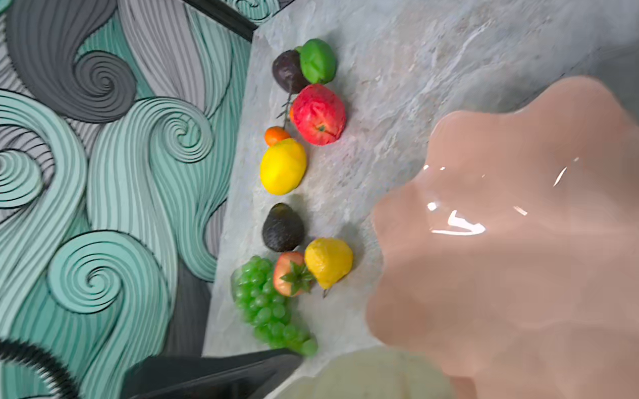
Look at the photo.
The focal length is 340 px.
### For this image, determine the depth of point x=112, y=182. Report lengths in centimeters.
66.5 cm

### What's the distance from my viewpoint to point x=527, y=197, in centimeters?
26.5 cm

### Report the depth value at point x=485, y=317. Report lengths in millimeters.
279 mm

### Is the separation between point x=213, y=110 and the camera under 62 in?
Yes

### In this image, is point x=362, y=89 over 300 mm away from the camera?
Yes

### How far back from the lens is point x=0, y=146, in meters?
0.580 m

